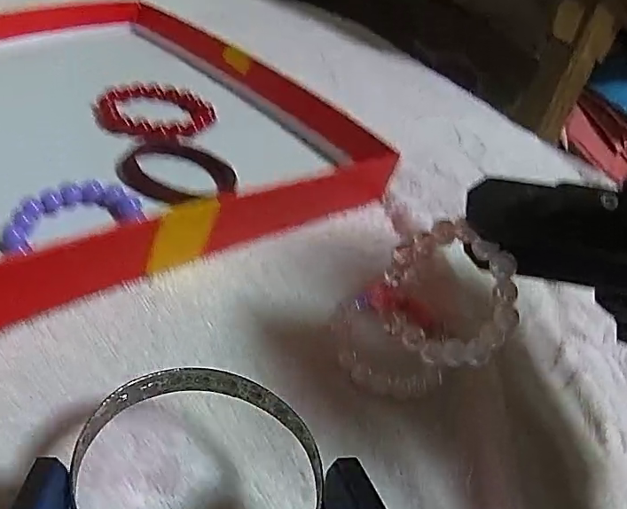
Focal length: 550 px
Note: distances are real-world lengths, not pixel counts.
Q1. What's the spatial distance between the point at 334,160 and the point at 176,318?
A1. My estimate is 6.2in.

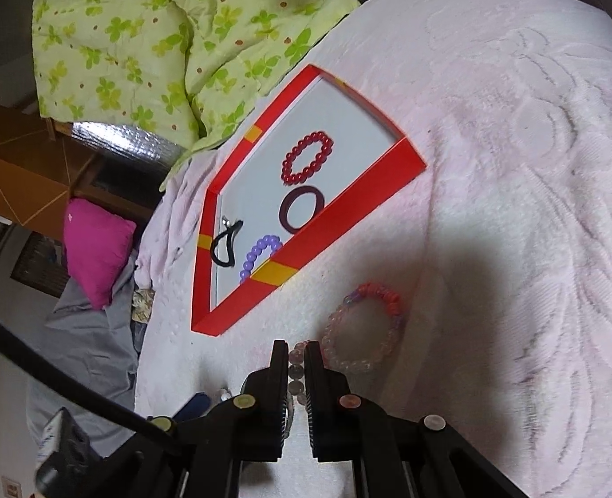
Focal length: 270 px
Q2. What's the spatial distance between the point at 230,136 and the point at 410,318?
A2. My estimate is 25.8in.

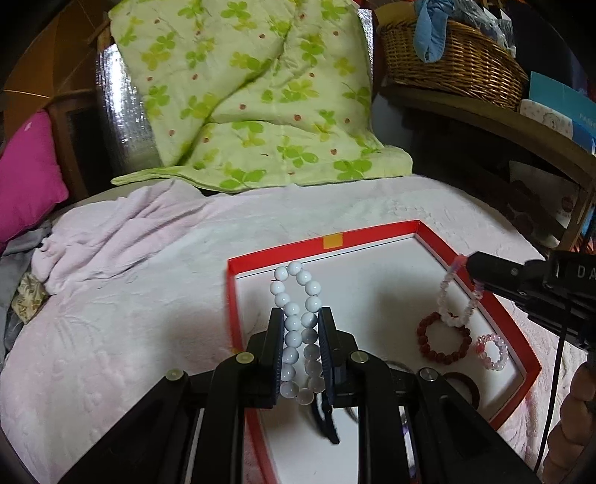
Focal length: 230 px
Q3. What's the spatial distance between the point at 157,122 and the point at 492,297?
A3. My estimate is 34.0in.

